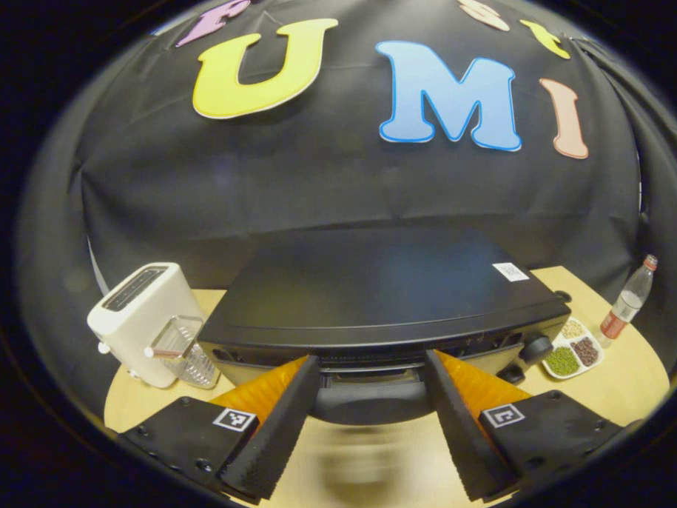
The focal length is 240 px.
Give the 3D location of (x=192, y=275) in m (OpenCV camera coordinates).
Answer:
(-0.411, 0.066, 0.572)

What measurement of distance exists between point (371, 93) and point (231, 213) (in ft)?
1.308

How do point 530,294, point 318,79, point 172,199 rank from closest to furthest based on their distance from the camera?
point 530,294 → point 318,79 → point 172,199

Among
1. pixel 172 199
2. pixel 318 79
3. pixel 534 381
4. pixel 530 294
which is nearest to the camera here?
pixel 530 294

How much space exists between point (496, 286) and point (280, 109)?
48.3cm

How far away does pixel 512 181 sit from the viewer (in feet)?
1.362

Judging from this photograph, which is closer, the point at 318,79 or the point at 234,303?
the point at 234,303

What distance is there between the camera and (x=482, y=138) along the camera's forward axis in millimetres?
381

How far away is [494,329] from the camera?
14.2 centimetres

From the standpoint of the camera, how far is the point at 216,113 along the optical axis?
14.55 inches

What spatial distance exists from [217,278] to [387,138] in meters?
0.551

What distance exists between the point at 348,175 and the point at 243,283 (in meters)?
0.307

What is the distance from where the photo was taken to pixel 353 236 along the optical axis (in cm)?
34.3

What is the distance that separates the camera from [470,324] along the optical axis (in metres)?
0.152

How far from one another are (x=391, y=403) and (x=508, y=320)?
0.117 metres

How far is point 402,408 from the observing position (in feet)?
0.393

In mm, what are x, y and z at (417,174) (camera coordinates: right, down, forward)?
(154, -181, 428)

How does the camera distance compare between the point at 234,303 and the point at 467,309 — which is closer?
the point at 467,309

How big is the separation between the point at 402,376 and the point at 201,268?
22.92 inches

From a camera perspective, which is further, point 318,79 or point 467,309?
point 318,79

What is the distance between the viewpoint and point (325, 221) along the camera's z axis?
48.0 cm

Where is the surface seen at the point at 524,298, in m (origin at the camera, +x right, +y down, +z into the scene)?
(0.169, 0.047, 0.165)

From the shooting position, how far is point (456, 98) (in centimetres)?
34.5
